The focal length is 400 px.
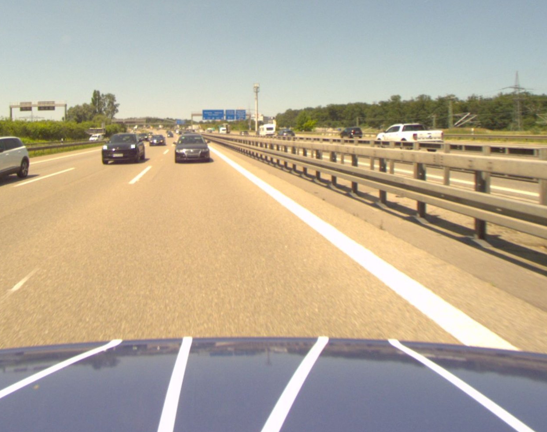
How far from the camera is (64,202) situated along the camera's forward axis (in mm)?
9328

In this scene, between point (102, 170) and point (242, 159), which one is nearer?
point (102, 170)

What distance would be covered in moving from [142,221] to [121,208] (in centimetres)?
150

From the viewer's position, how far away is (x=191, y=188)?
11.7 meters

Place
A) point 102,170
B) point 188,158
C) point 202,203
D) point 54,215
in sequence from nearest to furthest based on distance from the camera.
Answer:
point 54,215 < point 202,203 < point 102,170 < point 188,158

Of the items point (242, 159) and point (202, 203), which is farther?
point (242, 159)

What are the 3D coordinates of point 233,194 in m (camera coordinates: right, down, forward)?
(-1.09, -0.54, 10.45)

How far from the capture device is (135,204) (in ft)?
29.5

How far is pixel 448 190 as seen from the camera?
10789 mm

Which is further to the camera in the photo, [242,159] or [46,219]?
[242,159]

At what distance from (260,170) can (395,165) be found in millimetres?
9122

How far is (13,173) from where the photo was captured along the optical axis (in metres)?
12.6

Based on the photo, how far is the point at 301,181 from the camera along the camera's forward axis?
13.1 metres

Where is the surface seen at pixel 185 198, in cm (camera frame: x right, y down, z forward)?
(-227, -42, 1002)

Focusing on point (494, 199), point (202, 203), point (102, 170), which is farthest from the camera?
point (102, 170)

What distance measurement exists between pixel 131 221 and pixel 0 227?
2440mm

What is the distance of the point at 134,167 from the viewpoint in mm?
18659

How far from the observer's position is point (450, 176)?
6016mm

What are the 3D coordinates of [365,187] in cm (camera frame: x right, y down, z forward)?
(165, -59, 825)

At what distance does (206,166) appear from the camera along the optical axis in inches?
721

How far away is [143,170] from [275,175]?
6126mm

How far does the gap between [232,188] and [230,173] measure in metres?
4.18

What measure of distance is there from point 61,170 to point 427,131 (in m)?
20.1
